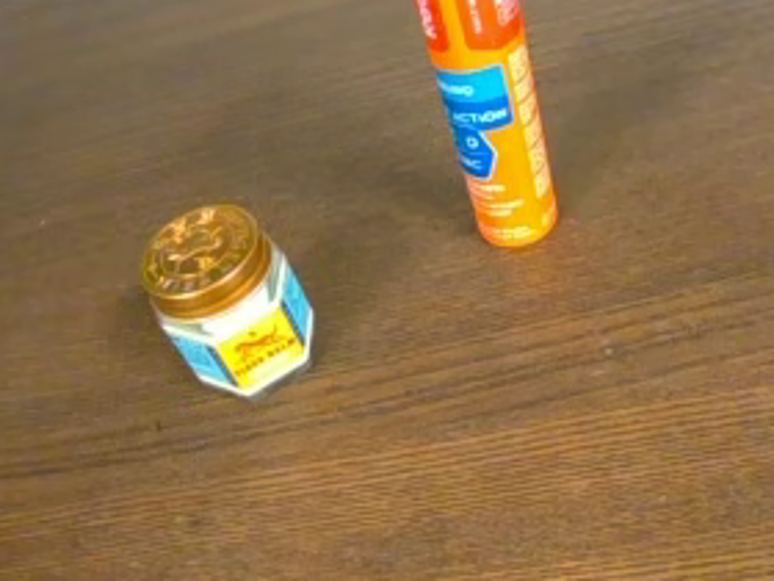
Question: To pick up the small jar located at (219, 278), how wide is it across (mm)?
Answer: 42

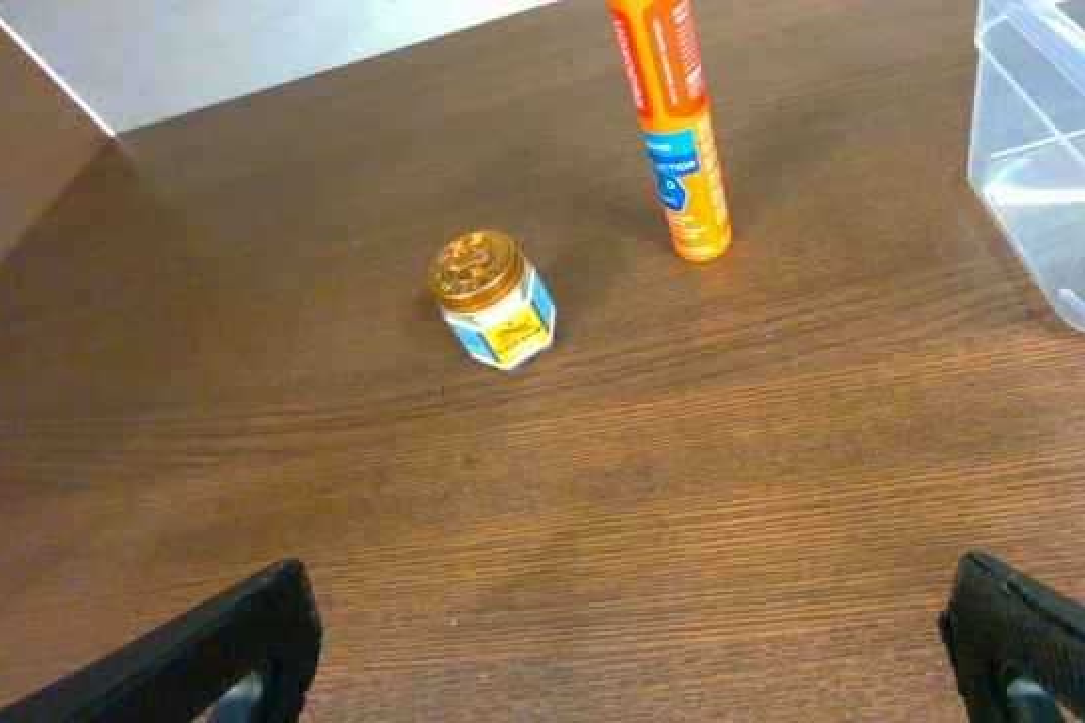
Question: To pick up the small gold-lidded jar located at (487, 284), how wide is it across (mm)?
Answer: 42

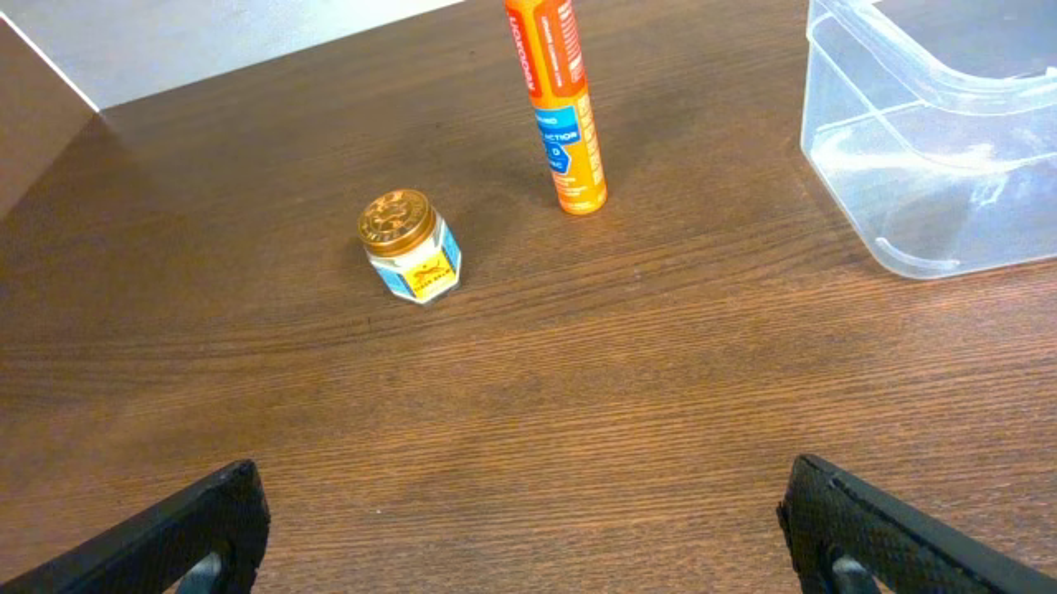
Question: To pick up the jar located at (405, 233), how wide is it across (mm)?
Answer: 43

